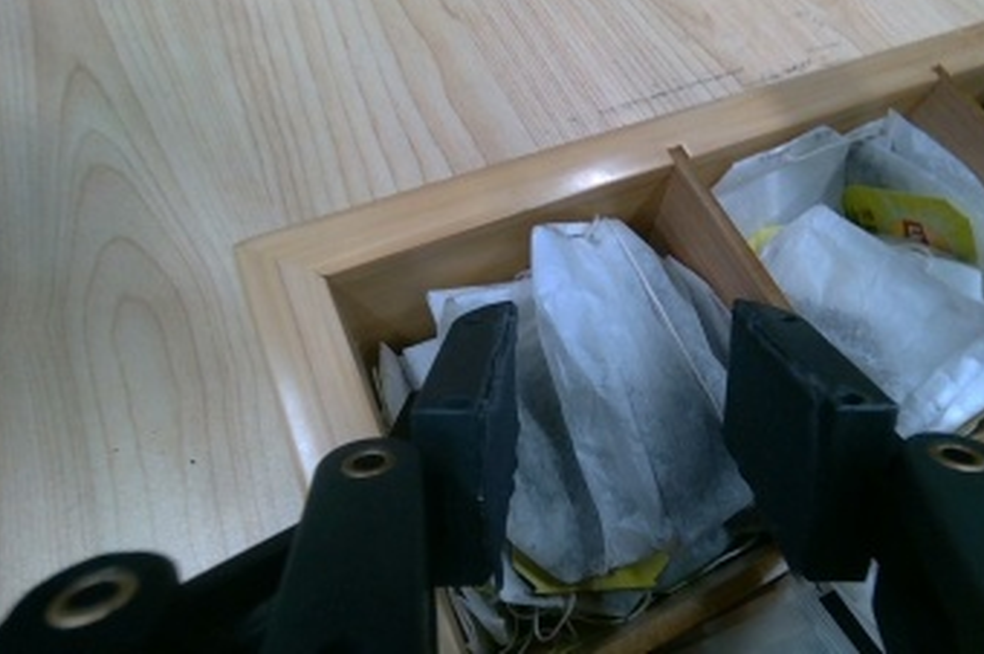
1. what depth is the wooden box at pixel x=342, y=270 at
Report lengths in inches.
4
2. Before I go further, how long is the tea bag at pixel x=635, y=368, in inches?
2
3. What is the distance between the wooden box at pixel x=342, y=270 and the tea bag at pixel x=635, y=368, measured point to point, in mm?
50
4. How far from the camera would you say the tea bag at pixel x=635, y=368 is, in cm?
11
